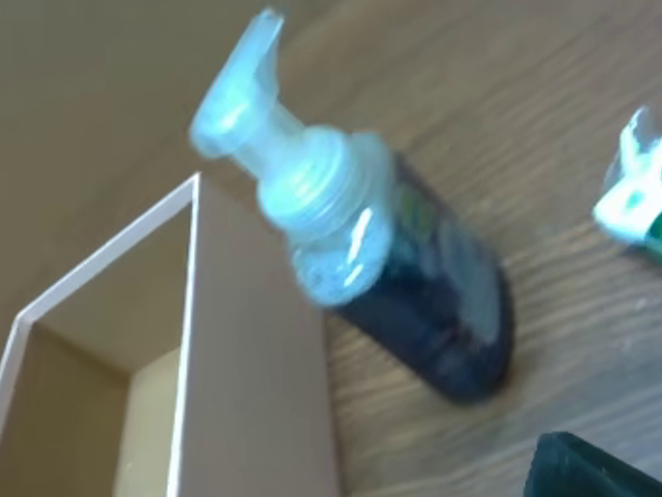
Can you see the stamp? No.
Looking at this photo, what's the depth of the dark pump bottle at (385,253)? 9.1 inches.
